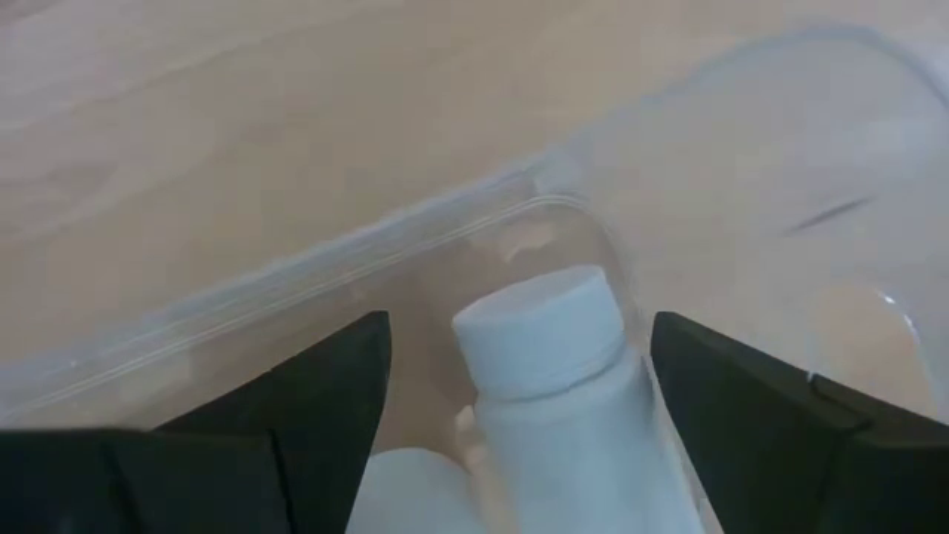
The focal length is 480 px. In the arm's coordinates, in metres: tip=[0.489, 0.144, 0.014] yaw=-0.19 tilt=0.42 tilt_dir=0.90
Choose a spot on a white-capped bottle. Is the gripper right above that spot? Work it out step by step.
White-capped bottle: at (541, 370)
Where the gripper would land: (522, 344)
Gap right in the image ≈ 0.003 m
Gap up in the image ≈ -0.005 m
Image right, in the arm's axes = (cos(yaw), sin(yaw)) = (cos(-0.19), sin(-0.19)) = (0.982, -0.189)
Image up, in the arm's axes = (-sin(yaw), cos(yaw)) = (0.189, 0.982)
Move = gap right · image right + gap up · image up = 0.003 · (0.982, -0.189) + (-0.005) · (0.189, 0.982) = (0.002, -0.005) m
Target = tip + move = (0.489, 0.144) + (0.002, -0.005) = (0.491, 0.139) m
Distance to move = √(0.002² + (-0.005)²) = 0.005 m
Lined up (within 0.02 m)? 0.005 < 0.02, so yes
